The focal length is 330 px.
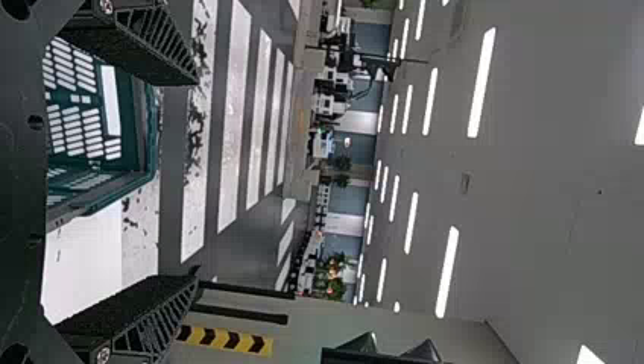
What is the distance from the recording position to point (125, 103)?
410 millimetres

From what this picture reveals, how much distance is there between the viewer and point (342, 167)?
1409.2 cm

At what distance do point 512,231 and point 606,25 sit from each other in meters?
1.639

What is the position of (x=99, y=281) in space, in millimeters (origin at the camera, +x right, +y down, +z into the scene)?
(-404, 184, 593)

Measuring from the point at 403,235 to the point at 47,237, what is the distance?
697.4cm

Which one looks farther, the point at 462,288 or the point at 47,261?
the point at 462,288

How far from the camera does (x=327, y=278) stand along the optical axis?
10560mm

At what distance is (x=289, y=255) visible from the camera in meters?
8.579

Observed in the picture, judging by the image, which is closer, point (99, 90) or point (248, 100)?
point (99, 90)

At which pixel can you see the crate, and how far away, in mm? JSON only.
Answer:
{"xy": [140, 143], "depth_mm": 426}

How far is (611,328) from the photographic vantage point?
69.30 inches

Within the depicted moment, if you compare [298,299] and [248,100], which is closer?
[298,299]

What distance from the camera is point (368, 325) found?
9.316 ft

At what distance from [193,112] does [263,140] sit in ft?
7.103

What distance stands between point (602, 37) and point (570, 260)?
1.451 metres

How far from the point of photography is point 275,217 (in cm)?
616.2

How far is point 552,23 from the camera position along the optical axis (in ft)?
8.752

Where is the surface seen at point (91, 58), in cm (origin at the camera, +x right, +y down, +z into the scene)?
(-28.2, -15.0, 40.0)
